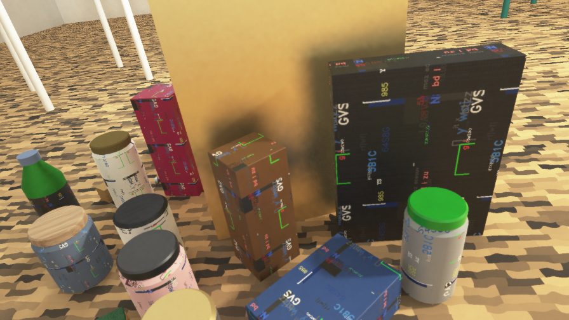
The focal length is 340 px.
(1) From the camera's point of view, which is nearer: point column 359, row 35 or the jar located at column 120, row 166?
Solution: point column 359, row 35
(2) If you measured from the camera, would point column 275, row 294 or point column 62, row 179 be closer?
Solution: point column 275, row 294
(3) If I'm looking through this camera, how far away is the box located at column 418, row 133? I need it in centimeters.
Solution: about 41.8 cm
(4) what depth is point column 176, row 289 at
I need it in centimeters.
Solution: about 40.7 cm
